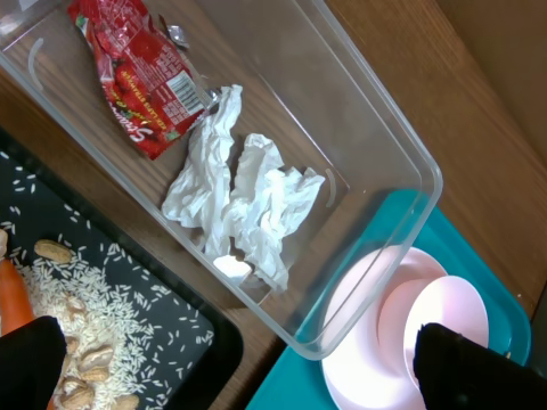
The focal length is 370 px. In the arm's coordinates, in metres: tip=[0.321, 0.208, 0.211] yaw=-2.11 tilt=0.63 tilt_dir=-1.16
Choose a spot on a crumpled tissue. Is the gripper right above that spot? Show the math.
Crumpled tissue: at (245, 205)
Spot straight below the gripper: (131, 258)
Gap right in the image: about 0.089 m
Gap up in the image: about 0.044 m
Image right, in the arm's axes = (cos(yaw), sin(yaw)) = (cos(-2.11), sin(-2.11)) = (-0.513, -0.858)
Image up, in the arm's axes = (-sin(yaw), cos(yaw)) = (0.858, -0.513)
Move = gap right * image right + gap up * image up = 0.089 * (-0.513, -0.858) + 0.044 * (0.858, -0.513) = (-0.008, -0.099) m
New position = tip + move = (0.321, 0.208) + (-0.008, -0.099) = (0.313, 0.109) m
Distance to move = sqrt((-0.008)^2 + (-0.099)^2) = 0.099 m
Lined up (within 0.02 m)? 0.099 >= 0.02, so no
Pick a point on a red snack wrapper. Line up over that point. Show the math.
Red snack wrapper: at (139, 84)
Spot straight below the gripper: (131, 258)
Gap right in the image: about -0.001 m
Gap up in the image: about 0.134 m
Image right, in the arm's axes = (cos(yaw), sin(yaw)) = (cos(-2.11), sin(-2.11)) = (-0.513, -0.858)
Image up, in the arm's axes = (-sin(yaw), cos(yaw)) = (0.858, -0.513)
Move = gap right * image right + gap up * image up = -0.001 * (-0.513, -0.858) + 0.134 * (0.858, -0.513) = (0.115, -0.068) m
New position = tip + move = (0.321, 0.208) + (0.115, -0.068) = (0.436, 0.140) m
Distance to move = sqrt(0.115^2 + (-0.068)^2) = 0.134 m
Lined up before moving (within 0.02 m)? 0.134 >= 0.02, so no
